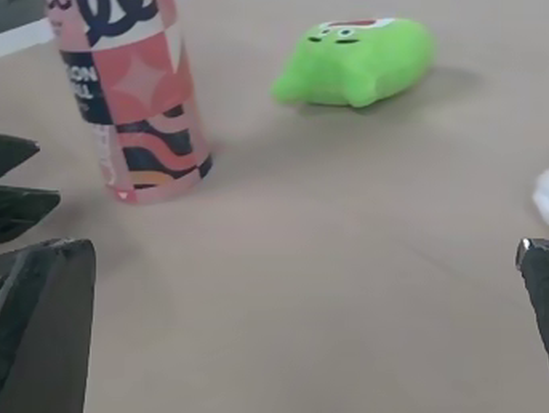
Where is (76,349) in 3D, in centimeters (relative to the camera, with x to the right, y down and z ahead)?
(-2.8, 2.0, 8.6)

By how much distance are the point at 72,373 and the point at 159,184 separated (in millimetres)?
302

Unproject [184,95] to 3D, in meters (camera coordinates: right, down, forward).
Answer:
(-0.053, -0.065, 0.368)

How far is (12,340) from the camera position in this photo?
6.4 cm

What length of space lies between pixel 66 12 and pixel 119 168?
0.096m

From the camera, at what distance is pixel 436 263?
0.997 feet

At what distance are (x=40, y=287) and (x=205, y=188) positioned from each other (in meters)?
0.324

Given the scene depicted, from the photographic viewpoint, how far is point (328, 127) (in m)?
0.442

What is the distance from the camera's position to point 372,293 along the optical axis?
0.955ft

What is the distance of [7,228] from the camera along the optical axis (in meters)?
0.285

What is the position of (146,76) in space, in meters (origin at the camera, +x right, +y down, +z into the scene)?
(-0.071, -0.072, 0.346)

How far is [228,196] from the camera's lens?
38.4 centimetres

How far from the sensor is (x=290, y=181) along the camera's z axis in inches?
15.33

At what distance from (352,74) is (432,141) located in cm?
7.0

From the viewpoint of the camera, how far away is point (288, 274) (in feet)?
1.019

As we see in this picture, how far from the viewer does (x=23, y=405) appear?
0.210ft
